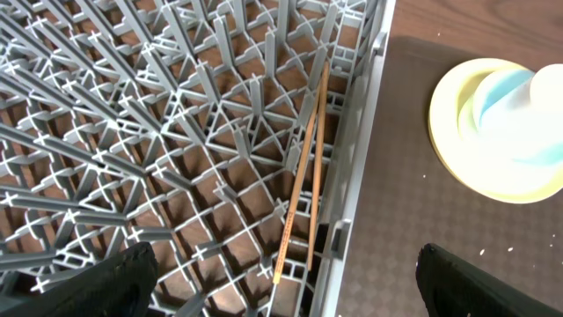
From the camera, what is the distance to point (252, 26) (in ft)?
1.224

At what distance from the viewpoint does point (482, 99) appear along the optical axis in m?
0.323

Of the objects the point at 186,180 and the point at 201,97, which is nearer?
the point at 186,180

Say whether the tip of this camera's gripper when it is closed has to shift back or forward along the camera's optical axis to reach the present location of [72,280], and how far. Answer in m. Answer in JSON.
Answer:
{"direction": "back", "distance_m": 0.026}

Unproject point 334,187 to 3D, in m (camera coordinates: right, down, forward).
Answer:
(0.051, 0.028, 0.284)

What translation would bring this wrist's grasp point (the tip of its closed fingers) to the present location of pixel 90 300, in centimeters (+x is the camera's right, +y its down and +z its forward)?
(-4.7, 0.1, -2.5)

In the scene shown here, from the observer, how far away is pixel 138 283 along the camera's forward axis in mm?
91

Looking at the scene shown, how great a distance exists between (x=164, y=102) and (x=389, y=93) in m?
0.281

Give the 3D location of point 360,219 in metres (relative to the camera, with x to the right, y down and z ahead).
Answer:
(0.088, 0.070, 0.327)

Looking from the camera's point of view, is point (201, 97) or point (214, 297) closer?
point (214, 297)

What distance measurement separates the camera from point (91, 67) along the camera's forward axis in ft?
1.122

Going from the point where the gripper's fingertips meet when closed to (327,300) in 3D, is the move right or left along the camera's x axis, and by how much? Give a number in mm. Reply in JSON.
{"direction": "right", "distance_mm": 35}

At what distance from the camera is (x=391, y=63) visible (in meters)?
0.376

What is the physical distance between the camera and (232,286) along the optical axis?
30.3 cm

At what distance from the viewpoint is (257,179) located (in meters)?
0.329

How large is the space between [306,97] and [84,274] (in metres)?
0.235

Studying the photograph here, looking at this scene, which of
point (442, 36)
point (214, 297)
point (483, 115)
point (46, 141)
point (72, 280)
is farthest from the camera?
point (442, 36)

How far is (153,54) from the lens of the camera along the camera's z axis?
0.273 metres

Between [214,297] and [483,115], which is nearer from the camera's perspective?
[214,297]

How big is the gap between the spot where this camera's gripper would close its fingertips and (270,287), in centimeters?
23.6

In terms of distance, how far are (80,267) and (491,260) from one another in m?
0.451

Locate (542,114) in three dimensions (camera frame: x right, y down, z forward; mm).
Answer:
(249, -43, 271)

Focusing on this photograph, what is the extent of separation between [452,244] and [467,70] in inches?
8.62

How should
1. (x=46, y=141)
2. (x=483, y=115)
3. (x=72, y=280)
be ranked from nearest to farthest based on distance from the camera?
(x=72, y=280), (x=46, y=141), (x=483, y=115)

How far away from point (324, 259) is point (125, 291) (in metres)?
0.191

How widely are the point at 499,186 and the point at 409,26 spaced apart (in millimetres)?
240

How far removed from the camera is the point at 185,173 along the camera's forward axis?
328 millimetres
